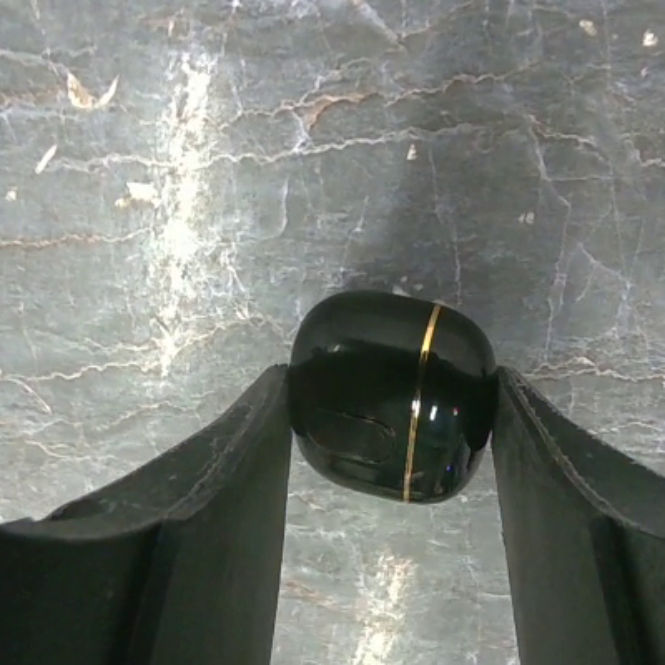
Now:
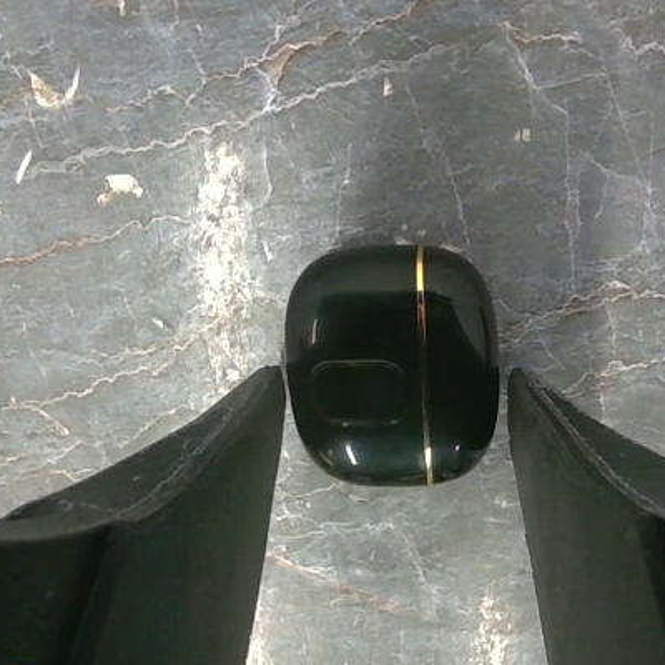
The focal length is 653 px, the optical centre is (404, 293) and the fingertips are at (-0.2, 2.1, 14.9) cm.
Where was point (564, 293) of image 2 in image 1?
[536, 360]
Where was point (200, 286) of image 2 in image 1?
[202, 299]
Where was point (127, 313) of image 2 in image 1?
[126, 311]
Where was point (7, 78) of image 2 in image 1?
[43, 73]
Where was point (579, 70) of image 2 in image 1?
[588, 170]
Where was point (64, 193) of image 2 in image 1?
[82, 191]
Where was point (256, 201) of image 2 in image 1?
[270, 232]
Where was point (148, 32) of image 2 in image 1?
[192, 57]
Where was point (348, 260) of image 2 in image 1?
[359, 306]
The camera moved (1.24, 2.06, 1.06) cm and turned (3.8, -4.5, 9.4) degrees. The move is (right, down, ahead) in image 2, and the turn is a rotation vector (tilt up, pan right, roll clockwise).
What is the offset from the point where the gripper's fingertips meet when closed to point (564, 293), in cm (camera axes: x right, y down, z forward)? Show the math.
Match in image 1: (536, 360)
Lens distortion: small
Without the rotation = (536, 360) rotated by (-3.8, 4.5, -9.4) degrees = (605, 378)
Shift in y = 378 - 293 = 85 px
Pixels from centre = 378 - 293 = 85 px
Depth = (focal length × move down - pixels from centre × move ahead) / shift = (653 × 2.06 - 85 × 1.06) / 85 = (1345.18 - 90.1) / 85 = 1255.08 / 85 = 14.8 cm
Right of the camera = (x - centre x) × depth / focal length = (564 - 404) × 14.8 / 653 = 3.6 cm
Down from the camera = (y - centre y) × depth / focal length = (293 - 293) × 14.8 / 653 = 0.0 cm
Offset = (right, down, depth) - fingertips = (3.6, 0.0, 14.8) - (-0.2, 2.1, 14.9) = (3.8, -2.1, -0.1) cm
Would the fingertips close on that exact spot? maybe
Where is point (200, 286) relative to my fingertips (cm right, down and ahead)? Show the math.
Match in image 1: (202, 299)
Lens distortion: small
Without the rotation = (202, 299) rotated by (-3.8, 4.5, -9.4) degrees = (263, 370)
Shift in y = 370 - 286 = 84 px
Pixels from centre = 370 - 293 = 77 px
Depth = (focal length × move down - pixels from centre × move ahead) / shift = (653 × 2.06 - 77 × 1.06) / 84 = (1345.18 - 81.62) / 84 = 1263.56 / 84 = 15.0 cm
Right of the camera = (x - centre x) × depth / focal length = (200 - 404) × 15.0 / 653 = -4.7 cm
Down from the camera = (y - centre y) × depth / focal length = (286 - 293) × 15.0 / 653 = -0.2 cm
Offset = (right, down, depth) - fingertips = (-4.7, -0.2, 15.0) - (-0.2, 2.1, 14.9) = (-4.5, -2.3, 0.1) cm
Would the fingertips close on that exact spot? no
